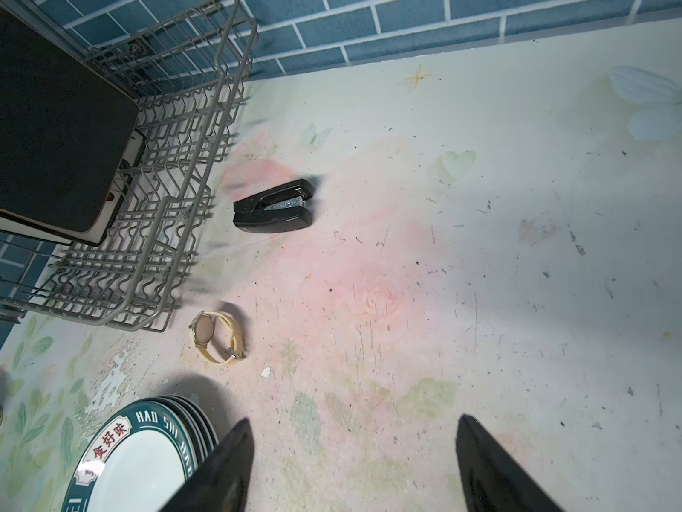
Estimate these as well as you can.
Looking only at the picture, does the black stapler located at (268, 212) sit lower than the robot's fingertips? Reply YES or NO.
NO
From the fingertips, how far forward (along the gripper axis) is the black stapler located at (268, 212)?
26.9 centimeters
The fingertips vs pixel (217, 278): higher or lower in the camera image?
lower
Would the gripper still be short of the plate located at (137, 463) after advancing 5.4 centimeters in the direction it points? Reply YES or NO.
YES
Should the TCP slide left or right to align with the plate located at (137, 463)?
left
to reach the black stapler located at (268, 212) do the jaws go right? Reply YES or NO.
NO
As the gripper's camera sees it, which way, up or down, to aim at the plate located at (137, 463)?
down
